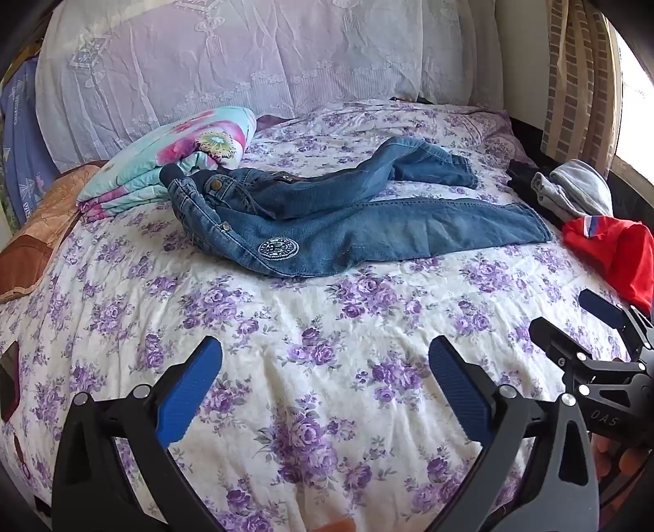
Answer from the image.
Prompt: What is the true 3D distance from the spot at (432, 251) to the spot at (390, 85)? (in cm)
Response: 69.0 cm

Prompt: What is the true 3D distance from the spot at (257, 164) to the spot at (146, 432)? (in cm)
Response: 59.1 cm

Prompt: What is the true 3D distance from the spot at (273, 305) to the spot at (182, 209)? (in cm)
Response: 15.0 cm

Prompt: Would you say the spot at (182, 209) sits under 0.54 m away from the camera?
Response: Yes

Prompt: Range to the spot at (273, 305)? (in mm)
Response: 241 mm

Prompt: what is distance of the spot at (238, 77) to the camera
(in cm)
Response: 59.1 cm

